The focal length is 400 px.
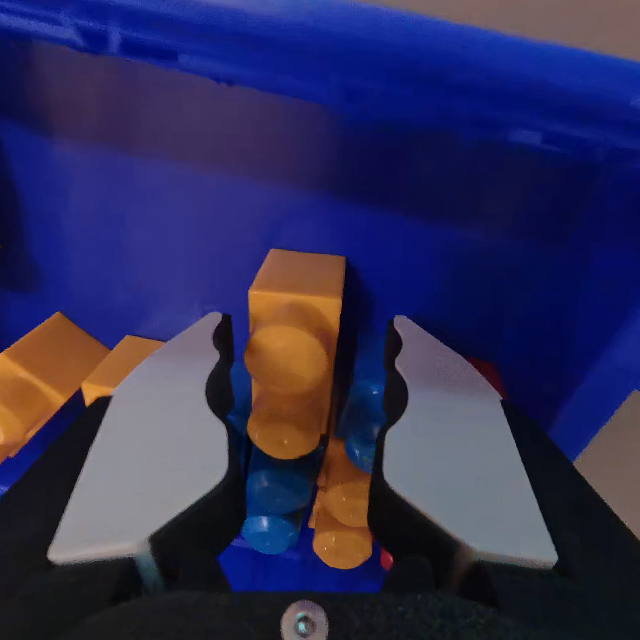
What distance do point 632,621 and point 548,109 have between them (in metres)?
0.068

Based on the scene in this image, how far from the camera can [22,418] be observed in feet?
0.523

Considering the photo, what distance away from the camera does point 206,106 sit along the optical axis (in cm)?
14.6

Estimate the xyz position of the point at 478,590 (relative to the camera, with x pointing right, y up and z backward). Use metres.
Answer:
(0.024, -0.041, -0.059)

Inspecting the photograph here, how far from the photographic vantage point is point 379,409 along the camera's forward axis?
0.145 meters

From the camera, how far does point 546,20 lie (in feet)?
0.419

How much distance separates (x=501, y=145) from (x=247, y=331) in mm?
124

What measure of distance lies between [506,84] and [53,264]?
0.639ft

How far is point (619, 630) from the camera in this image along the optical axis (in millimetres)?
51

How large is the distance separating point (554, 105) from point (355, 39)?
1.03 inches

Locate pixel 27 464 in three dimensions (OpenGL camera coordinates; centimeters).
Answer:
(-15.3, -7.6, -20.3)

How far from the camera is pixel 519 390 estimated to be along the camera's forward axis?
162 millimetres

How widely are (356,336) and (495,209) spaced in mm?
74

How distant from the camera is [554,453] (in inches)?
3.05

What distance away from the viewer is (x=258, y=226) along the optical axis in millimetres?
165

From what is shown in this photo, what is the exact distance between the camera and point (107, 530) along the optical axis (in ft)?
0.197

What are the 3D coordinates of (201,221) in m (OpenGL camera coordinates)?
(-0.048, 0.039, -0.166)
